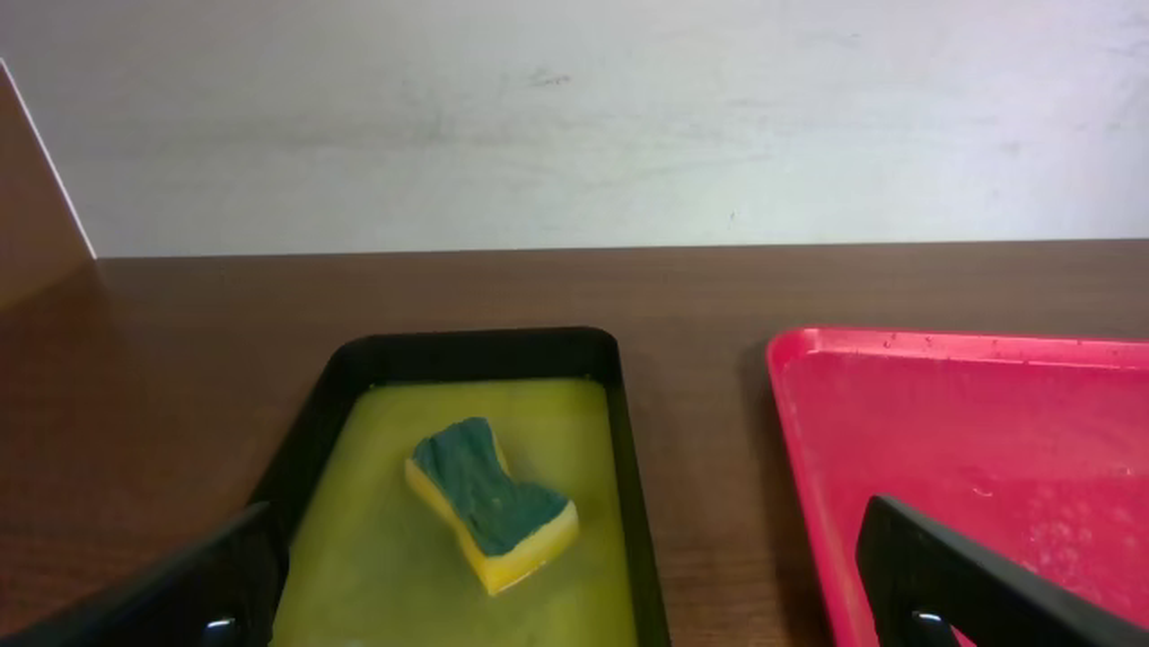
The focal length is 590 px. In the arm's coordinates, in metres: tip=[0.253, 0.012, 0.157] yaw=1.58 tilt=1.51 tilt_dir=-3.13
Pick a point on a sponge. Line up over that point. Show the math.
Sponge: pixel (512, 520)
Where the gripper would land: below the picture
Offset right in the picture ≈ -0.034 m
Offset up in the picture ≈ 0.125 m
Picture right, in the arm's axes = (cos(yaw), sin(yaw)) = (cos(1.58), sin(1.58)) = (-0.009, 1.000)
Picture up, in the arm's axes = (-sin(yaw), cos(yaw)) = (-1.000, -0.009)
Move = offset right · picture right + offset up · picture up = -0.034 · (-0.009, 1.000) + 0.125 · (-1.000, -0.009) = (-0.125, -0.035) m
Target = tip + move = (0.253, 0.012) + (-0.125, -0.035) = (0.128, -0.023) m
Distance to move = √((-0.125)² + (-0.035)²) = 0.130 m
Lined up already (within 0.02 m)? 0.130 ≥ 0.02, so no
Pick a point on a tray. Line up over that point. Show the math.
Tray: pixel (982, 425)
Where the gripper would land: below the picture
Offset right in the picture ≈ 0.251 m
Offset up in the picture ≈ 0.221 m
Picture right, in the arm's axes = (cos(yaw), sin(yaw)) = (cos(1.58), sin(1.58)) = (-0.009, 1.000)
Picture up, in the arm's axes = (-sin(yaw), cos(yaw)) = (-1.000, -0.009)
Move = offset right · picture right + offset up · picture up = 0.251 · (-0.009, 1.000) + 0.221 · (-1.000, -0.009) = (-0.223, 0.249) m
Target = tip + move = (0.253, 0.012) + (-0.223, 0.249) = (0.030, 0.261) m
Distance to move = √((-0.223)² + 0.249²) = 0.334 m
Lined up already (within 0.02 m)? 0.334 ≥ 0.02, so no
